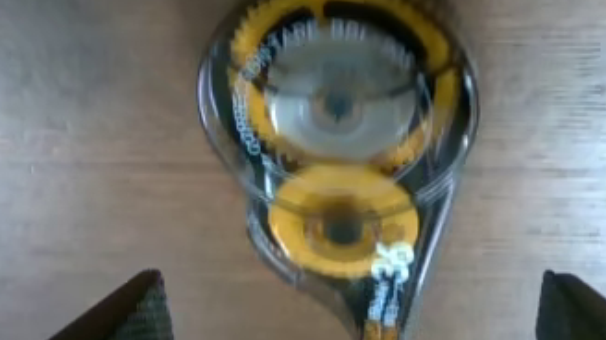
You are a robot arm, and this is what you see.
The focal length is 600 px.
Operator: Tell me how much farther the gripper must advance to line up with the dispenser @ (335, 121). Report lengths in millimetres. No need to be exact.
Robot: Approximately 19 millimetres.
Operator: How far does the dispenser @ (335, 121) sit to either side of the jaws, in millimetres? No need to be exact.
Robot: 4 millimetres left.
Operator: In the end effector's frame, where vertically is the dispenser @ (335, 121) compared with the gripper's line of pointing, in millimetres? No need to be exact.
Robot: 22 millimetres up.
